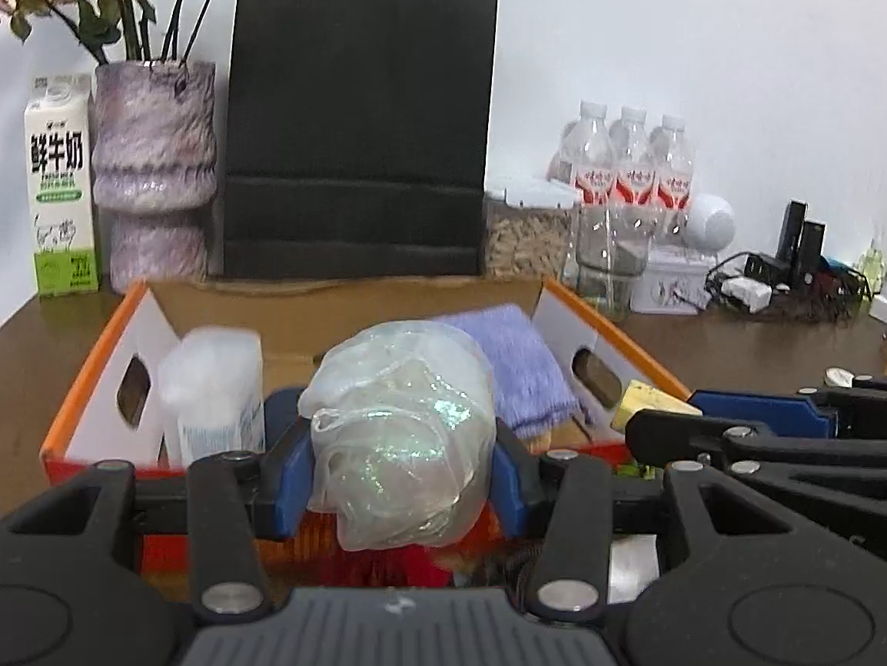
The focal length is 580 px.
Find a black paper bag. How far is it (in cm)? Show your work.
Location: (357, 128)
Endpoints: (225, 119), (487, 133)
Size in the image = sqrt((487 - 225)**2 + (133 - 119)**2) = 262 px
True size ~ 25.3 cm
Distance = focal length * true size / size in the image = 580 * 25.3 / 262 = 56.0 cm
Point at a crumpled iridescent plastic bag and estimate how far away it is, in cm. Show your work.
Location: (400, 436)
Endpoints: (311, 440), (496, 429)
Size in the image = sqrt((496 - 311)**2 + (440 - 429)**2) = 185 px
True size ~ 4.2 cm
Distance = focal length * true size / size in the image = 580 * 4.2 / 185 = 13.2 cm
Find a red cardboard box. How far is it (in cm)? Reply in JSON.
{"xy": [100, 390], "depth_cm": 27.3}
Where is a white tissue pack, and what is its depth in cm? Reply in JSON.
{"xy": [215, 397], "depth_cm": 26.1}
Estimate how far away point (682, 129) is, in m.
0.658
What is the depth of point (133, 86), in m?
0.470
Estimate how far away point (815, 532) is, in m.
0.061
